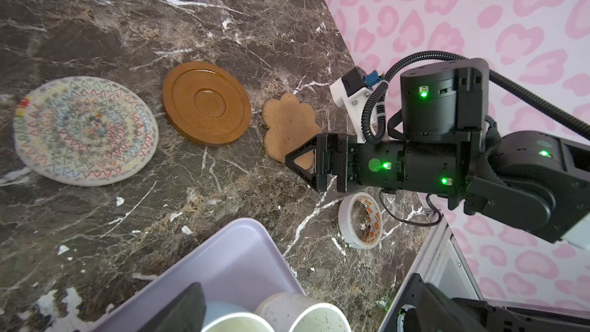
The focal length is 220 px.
Query: To line the tool tip up with the speckled cup at (309, 325), do you move up or down in the image?
Result: down
Query: Still short of the tape roll after the jaws advance 130 mm straight ahead?
Result: yep
Query: In gripper-forward terms, how far away is the speckled cup at (309, 325) from the tips in mm? No need to be exact.
Result: 107
Query: what's the side-to-side gap from the fingers to the speckled cup at (309, 325)
Use mm. No need to be exact.
Result: right by 3
